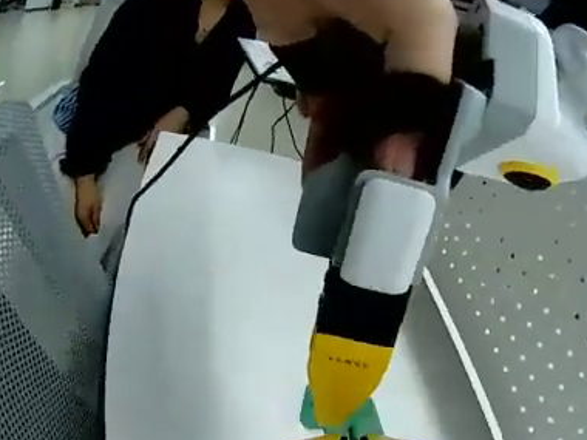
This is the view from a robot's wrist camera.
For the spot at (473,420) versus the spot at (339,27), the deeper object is the spot at (473,420).
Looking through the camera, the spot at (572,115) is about 8.2 cm away.
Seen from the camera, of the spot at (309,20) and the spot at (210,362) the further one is the spot at (210,362).
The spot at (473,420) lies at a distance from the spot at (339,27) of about 36.9 cm.
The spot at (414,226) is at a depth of 8.0 cm.
